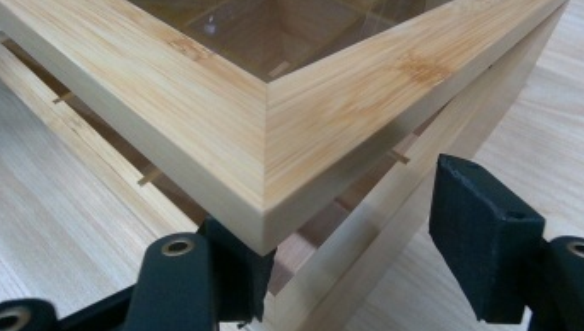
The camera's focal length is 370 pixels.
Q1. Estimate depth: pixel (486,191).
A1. about 75 millimetres

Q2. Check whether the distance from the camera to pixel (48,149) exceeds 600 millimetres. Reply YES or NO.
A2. NO

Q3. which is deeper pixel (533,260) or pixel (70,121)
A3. pixel (70,121)

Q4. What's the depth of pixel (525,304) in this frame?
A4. about 71 millimetres

